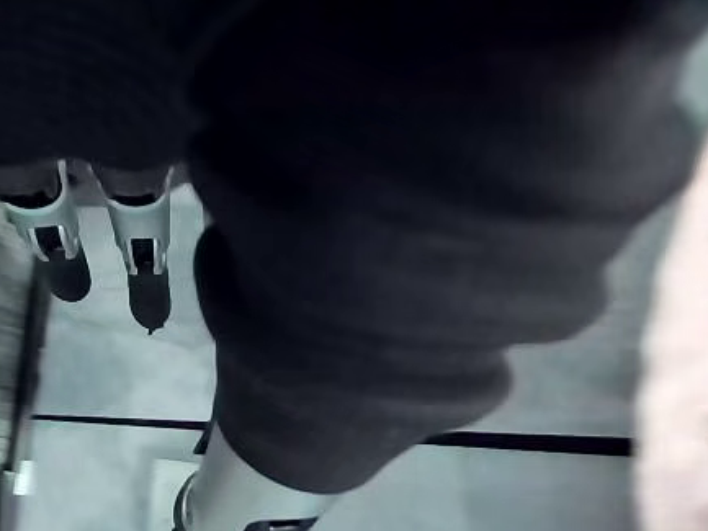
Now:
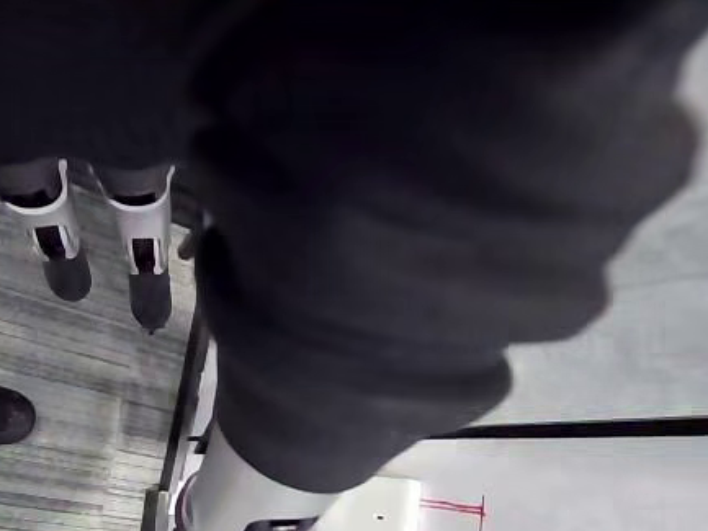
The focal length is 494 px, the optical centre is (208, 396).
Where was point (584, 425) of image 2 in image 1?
hidden
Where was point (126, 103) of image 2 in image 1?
on the gripper
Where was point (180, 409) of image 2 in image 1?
[21, 386]
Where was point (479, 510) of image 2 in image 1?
hidden
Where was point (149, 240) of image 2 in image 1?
on the gripper
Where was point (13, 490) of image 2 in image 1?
out of view
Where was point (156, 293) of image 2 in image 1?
on the gripper
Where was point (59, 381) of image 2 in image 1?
out of view
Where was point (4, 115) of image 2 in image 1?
on the gripper
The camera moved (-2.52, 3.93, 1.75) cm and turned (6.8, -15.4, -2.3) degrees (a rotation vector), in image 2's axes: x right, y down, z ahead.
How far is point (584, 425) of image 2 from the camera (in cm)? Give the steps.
Match in image 1: hidden, so can't triangulate
Estimated depth ≈ 22.8 cm
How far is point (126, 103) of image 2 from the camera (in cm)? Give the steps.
Match in image 1: it moves with the camera, so can't triangulate
Estimated depth ≈ 6.6 cm
